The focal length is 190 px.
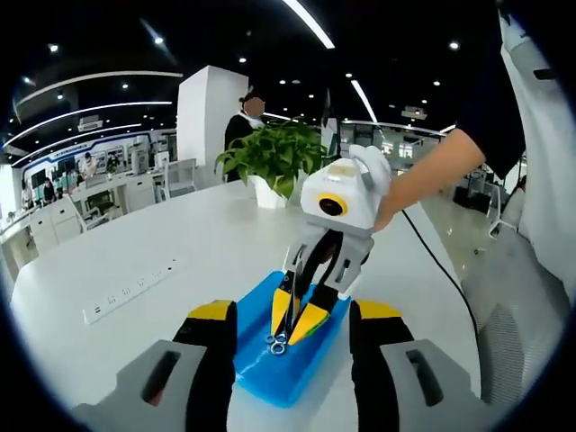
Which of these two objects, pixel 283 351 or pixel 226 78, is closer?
pixel 283 351

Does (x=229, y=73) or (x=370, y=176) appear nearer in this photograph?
(x=370, y=176)

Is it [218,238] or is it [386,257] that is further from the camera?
[218,238]

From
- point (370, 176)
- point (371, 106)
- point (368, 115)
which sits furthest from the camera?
point (368, 115)

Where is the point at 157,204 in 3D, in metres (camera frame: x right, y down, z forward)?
(-0.675, -0.065, 0.787)

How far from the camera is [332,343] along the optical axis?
0.682ft

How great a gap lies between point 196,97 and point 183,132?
2.314 ft

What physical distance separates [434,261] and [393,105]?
5.586 meters

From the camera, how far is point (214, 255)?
0.409 metres

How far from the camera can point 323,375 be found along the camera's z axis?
6.38 inches

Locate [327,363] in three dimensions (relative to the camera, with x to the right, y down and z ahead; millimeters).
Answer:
(43, 178, 179)

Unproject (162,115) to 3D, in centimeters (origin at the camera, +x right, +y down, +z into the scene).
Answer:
(-377.5, -298.0, 400.4)

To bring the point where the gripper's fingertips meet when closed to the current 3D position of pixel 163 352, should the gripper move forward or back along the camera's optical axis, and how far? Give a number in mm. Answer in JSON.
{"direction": "back", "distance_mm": 71}

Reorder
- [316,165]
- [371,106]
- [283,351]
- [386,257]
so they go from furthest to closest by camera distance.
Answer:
[371,106]
[316,165]
[386,257]
[283,351]

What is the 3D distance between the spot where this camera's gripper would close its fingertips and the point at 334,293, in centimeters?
6.2

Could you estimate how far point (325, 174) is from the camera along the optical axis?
0.531ft

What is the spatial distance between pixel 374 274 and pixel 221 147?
10.451 feet

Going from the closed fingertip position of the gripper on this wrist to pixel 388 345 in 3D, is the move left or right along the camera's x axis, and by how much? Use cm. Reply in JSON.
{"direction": "right", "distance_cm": 3.5}

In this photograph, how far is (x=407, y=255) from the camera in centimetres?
40.1

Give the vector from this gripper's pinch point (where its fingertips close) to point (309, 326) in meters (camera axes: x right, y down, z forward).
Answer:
(0.012, 0.040, 0.036)

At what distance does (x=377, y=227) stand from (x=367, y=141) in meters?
6.155

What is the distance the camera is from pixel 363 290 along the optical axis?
12.04 inches

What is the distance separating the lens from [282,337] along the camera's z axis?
21.6 centimetres

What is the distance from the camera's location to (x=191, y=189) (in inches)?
89.87

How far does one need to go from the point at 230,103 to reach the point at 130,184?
7.113 ft

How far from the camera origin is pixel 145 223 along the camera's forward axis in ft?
1.841

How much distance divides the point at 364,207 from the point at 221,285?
0.281m
